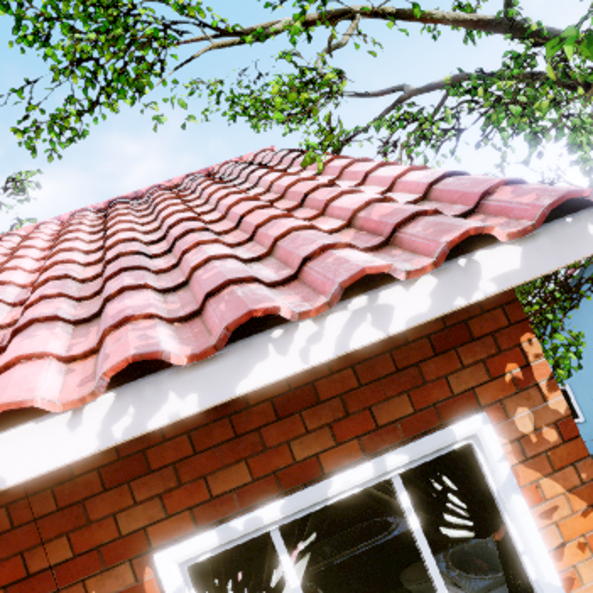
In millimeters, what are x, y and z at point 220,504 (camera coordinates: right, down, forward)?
(-415, 1128, 2846)

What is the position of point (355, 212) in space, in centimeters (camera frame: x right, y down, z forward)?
(37, -53, 354)

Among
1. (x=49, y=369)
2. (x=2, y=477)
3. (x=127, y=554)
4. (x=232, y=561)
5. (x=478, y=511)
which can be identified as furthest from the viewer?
(x=478, y=511)

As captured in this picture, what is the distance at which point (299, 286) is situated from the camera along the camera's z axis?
2.81 meters

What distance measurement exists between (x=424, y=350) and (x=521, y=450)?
796 mm

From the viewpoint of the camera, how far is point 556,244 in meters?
2.75

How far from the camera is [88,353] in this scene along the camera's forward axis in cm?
270

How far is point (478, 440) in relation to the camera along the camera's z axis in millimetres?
3116

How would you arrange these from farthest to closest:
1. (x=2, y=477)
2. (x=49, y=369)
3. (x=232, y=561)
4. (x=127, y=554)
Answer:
(x=232, y=561), (x=127, y=554), (x=49, y=369), (x=2, y=477)

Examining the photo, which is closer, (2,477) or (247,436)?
(2,477)

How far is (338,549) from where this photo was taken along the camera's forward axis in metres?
7.00

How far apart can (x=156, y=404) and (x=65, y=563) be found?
114 cm

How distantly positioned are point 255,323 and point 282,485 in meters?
0.91

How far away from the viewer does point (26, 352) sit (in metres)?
2.61

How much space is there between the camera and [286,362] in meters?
2.44

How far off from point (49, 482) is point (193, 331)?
1142mm

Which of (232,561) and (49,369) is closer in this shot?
(49,369)

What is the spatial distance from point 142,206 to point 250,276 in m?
4.22

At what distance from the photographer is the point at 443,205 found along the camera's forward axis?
11.2 ft

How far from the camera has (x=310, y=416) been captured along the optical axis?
3.02m

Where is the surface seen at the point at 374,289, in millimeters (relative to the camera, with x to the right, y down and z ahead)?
(365, -25, 2603)

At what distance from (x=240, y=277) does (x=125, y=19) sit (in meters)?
8.00

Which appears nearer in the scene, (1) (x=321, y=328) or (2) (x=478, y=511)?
(1) (x=321, y=328)
